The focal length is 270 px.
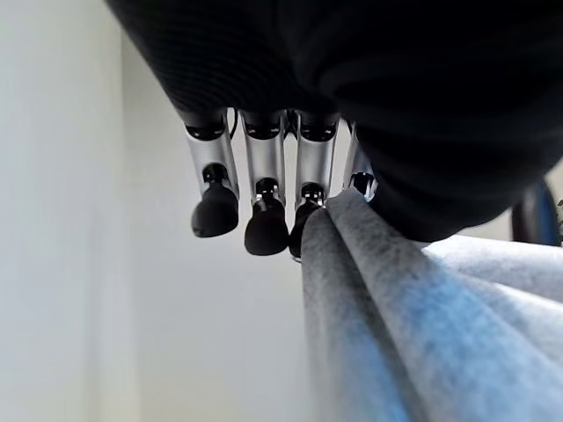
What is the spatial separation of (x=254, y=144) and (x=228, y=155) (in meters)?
0.01

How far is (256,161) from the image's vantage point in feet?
0.47

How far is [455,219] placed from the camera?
7.5 cm

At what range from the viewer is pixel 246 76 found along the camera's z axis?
73 mm

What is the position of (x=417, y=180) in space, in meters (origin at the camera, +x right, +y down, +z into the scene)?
(0.032, -0.011, 0.068)

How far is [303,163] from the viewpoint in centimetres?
14.3

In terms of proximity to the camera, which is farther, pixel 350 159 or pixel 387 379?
pixel 350 159

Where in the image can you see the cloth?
[396, 308]

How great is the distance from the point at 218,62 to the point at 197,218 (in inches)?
2.96

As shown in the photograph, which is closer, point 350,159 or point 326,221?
point 326,221

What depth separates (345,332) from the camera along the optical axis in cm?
7.3

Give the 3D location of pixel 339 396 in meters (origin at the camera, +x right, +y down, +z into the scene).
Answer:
(0.012, 0.040, 0.066)

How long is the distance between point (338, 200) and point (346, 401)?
0.226ft

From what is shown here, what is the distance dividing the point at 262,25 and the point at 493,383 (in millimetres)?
83

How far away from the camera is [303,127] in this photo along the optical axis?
12.8cm

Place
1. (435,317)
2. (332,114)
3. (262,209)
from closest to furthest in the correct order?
(435,317) < (332,114) < (262,209)

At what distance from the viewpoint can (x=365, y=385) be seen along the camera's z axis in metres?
0.06

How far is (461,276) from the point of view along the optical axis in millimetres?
68
